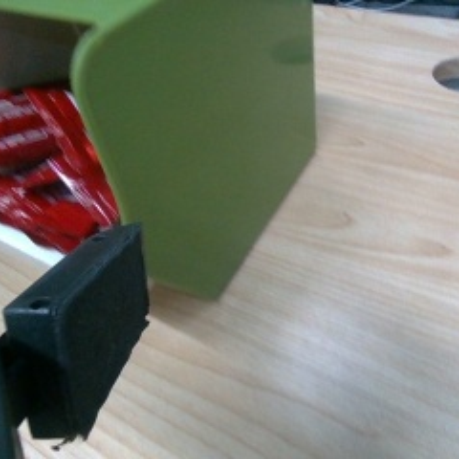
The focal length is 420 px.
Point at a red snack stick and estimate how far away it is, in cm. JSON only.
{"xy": [23, 148], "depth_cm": 16.5}
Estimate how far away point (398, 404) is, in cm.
15.8
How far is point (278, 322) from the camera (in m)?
0.19
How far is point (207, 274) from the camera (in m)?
0.18
